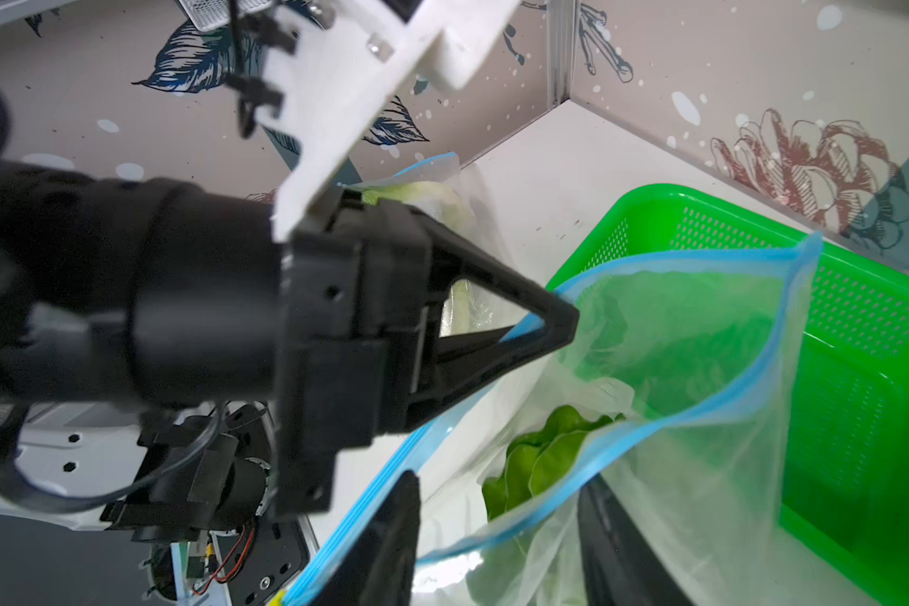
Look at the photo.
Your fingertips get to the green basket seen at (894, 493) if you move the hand 359 millimeters to the right, 217 millimeters down and 151 millimeters forward.
